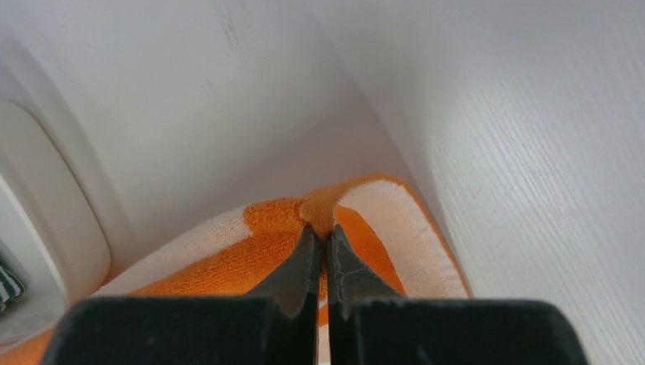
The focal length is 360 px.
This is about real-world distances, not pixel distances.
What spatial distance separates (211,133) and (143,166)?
9.6 cm

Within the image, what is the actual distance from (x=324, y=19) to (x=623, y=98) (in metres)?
0.204

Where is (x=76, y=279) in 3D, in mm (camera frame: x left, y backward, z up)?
(253, -368, -101)

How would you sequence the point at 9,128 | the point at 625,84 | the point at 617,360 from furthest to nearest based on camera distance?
1. the point at 9,128
2. the point at 617,360
3. the point at 625,84

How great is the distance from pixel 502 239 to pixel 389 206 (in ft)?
0.302

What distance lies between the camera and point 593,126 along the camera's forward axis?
0.232 m

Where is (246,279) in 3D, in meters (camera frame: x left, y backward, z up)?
(0.038, -0.180, -0.049)

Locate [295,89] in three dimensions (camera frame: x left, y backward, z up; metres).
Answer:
(0.021, -0.291, 0.075)

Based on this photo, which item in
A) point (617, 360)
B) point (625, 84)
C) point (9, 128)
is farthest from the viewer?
point (9, 128)

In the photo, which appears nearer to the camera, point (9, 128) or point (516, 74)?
point (516, 74)

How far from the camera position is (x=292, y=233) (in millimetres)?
162

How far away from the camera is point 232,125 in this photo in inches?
12.62

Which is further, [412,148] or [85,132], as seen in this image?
[85,132]

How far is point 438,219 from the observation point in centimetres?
28.6

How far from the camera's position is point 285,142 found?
0.309m

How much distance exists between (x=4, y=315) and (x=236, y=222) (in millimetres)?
539

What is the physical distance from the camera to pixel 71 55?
0.356 meters

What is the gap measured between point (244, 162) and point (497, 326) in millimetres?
311

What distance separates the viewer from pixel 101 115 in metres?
0.368

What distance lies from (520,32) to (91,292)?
47.3cm

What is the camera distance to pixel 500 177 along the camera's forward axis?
0.261m

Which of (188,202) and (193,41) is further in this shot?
(188,202)

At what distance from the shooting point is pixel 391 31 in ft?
0.833
